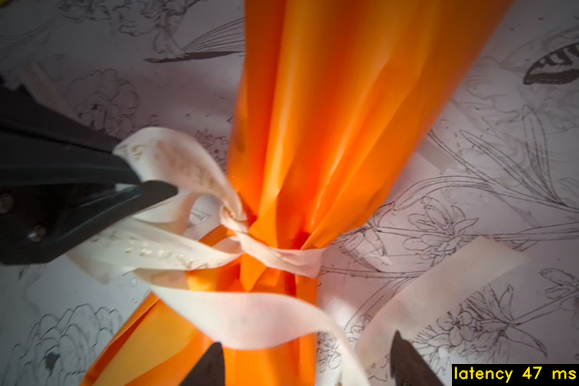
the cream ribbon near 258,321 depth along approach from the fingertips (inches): 1.5
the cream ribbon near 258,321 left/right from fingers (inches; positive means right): -0.8
